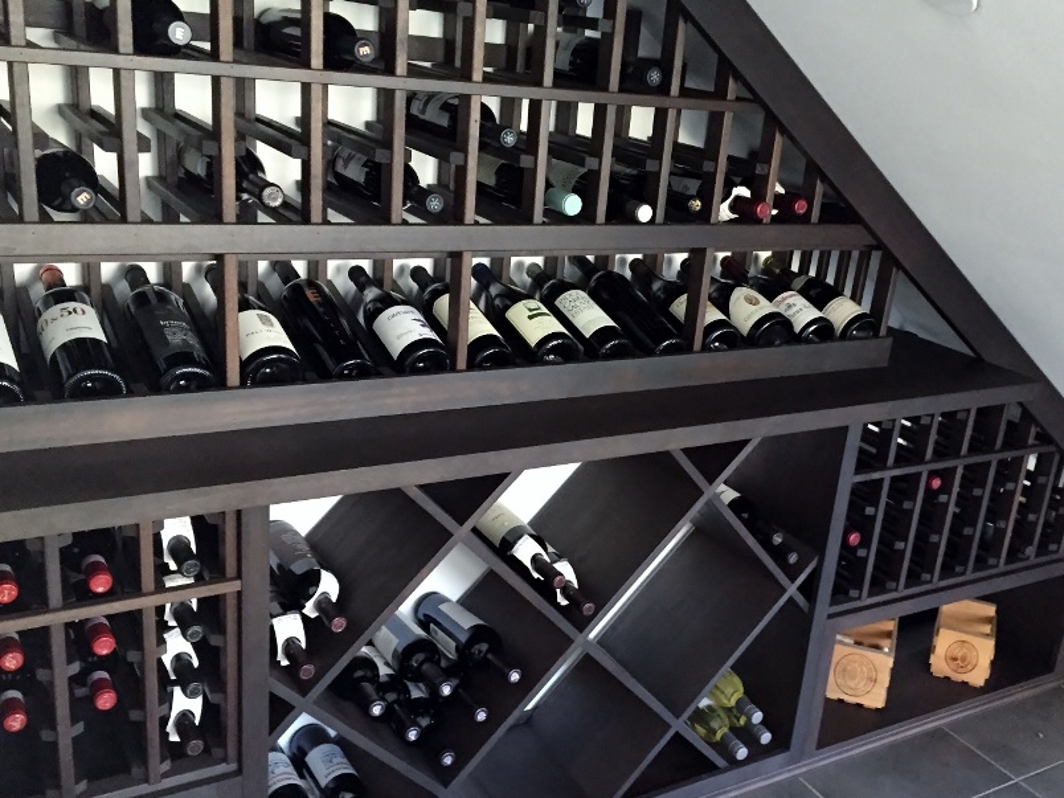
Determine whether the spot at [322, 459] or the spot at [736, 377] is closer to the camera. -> spot at [322, 459]
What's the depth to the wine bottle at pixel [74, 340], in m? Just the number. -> 2.82
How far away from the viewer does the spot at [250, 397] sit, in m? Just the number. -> 2.92
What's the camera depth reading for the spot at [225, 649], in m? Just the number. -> 2.96
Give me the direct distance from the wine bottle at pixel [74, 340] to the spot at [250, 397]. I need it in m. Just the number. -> 0.31
